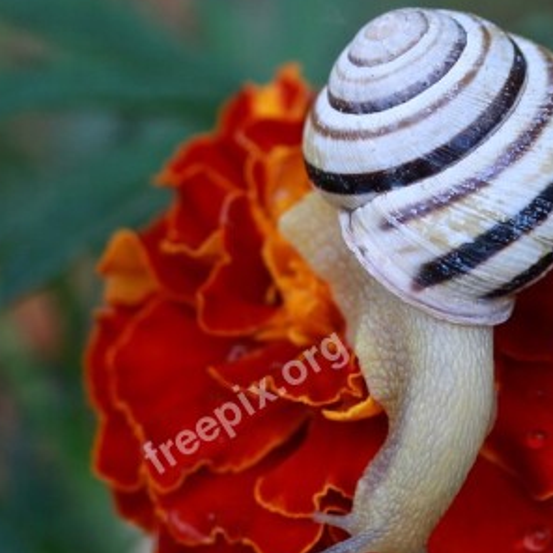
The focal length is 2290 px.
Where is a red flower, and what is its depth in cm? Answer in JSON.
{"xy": [322, 423], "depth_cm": 15.0}
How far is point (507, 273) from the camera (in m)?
0.143
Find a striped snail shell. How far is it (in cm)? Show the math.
Location: (454, 159)
Edges: (391, 14), (510, 309)
Span in the image = sqrt((510 - 391)^2 + (309 - 14)^2) = 318 px
Actual span ≈ 2.0 cm
Depth = focal length * actual span / span in the image = 2290 * 2.0 / 318 = 14.4 cm
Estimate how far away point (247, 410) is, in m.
0.152
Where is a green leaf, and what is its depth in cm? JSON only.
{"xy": [88, 94], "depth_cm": 18.3}
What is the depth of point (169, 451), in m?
0.151
